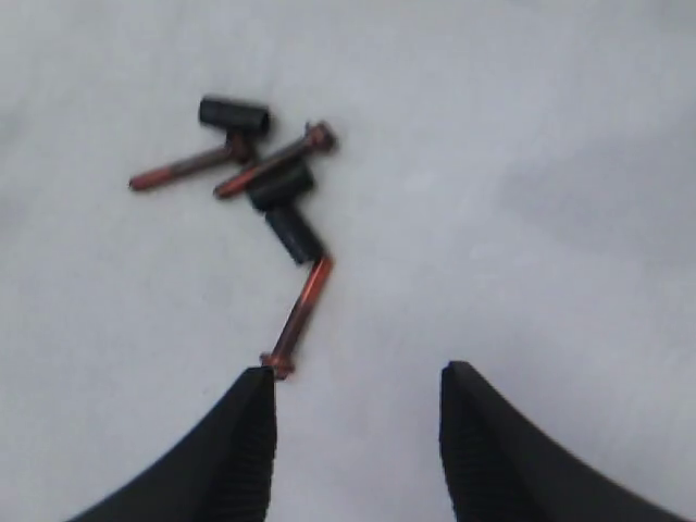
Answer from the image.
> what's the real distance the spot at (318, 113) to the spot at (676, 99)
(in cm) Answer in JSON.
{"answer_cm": 18.3}
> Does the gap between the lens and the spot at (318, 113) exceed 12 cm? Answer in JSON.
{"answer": true}
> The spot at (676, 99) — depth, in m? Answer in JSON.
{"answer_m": 0.271}
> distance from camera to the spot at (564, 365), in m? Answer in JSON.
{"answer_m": 0.288}
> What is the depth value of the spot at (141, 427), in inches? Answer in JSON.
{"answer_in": 12.5}
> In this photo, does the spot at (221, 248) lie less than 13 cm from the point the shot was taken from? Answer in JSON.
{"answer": false}
